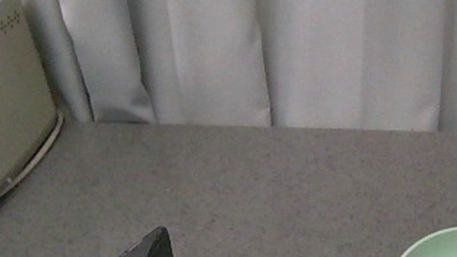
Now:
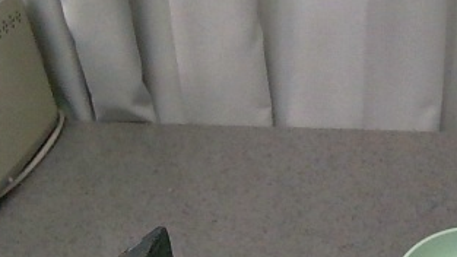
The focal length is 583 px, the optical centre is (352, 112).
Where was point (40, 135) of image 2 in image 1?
[38, 135]
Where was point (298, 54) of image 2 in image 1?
[296, 55]
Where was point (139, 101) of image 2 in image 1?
[137, 102]
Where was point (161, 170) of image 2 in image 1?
[159, 170]
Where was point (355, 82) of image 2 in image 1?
[353, 82]
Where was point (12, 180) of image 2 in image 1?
[11, 181]
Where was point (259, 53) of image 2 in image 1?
[257, 53]
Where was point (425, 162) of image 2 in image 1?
[423, 162]
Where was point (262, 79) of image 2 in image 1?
[260, 79]
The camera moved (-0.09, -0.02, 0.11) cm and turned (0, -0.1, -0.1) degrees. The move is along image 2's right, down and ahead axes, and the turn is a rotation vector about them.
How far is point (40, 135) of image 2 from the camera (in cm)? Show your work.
Same point in image 1: (38, 135)
Lens distortion: small
With the camera's turn undone = (38, 135) rotated by (0, 0.1, 0.1) degrees = (39, 134)
Shift in x = 39 - 40 = -1 px, too small to triangulate
Estimated depth ≈ 63.1 cm
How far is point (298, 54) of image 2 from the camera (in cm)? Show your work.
Same point in image 1: (296, 55)
Lens distortion: small
With the camera's turn undone = (296, 55) rotated by (0, 0.1, 0.1) degrees = (297, 55)
Shift in x = 297 - 298 = -1 px, too small to triangulate
Estimated depth ≈ 62.9 cm
